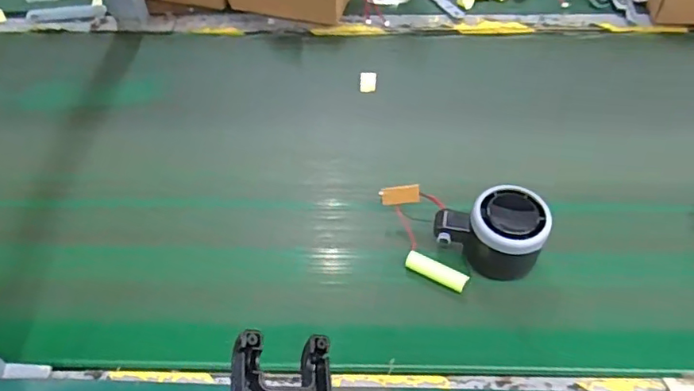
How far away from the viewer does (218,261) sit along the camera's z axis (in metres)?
0.487

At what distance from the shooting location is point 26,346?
1.363 ft

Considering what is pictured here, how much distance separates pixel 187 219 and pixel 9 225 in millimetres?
155

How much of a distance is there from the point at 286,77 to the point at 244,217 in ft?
0.581

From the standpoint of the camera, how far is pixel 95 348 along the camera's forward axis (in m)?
0.425

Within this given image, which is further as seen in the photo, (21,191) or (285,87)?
(285,87)

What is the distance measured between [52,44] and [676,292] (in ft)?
2.238

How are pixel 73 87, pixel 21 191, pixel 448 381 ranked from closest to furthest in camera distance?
1. pixel 448 381
2. pixel 21 191
3. pixel 73 87

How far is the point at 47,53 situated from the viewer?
0.633 m

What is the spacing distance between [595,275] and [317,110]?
0.998ft

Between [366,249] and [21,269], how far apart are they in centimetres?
28.7

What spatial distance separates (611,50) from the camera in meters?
0.623

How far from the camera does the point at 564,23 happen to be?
65.6cm

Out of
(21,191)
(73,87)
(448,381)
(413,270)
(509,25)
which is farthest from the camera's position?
(509,25)

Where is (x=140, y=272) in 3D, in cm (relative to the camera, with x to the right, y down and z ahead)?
(-17.5, 6.6, 47.6)

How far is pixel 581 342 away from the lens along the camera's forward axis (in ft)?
1.367

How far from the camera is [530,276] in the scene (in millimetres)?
445

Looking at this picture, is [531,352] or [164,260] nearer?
[531,352]

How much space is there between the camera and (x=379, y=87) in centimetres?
58.8

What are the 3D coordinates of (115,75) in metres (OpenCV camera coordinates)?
(-0.252, -0.131, 0.610)

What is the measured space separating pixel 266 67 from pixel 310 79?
0.176 ft

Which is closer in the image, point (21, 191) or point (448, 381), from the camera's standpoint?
point (448, 381)

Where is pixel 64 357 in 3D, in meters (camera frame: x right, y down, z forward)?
(-0.210, 0.120, 0.417)
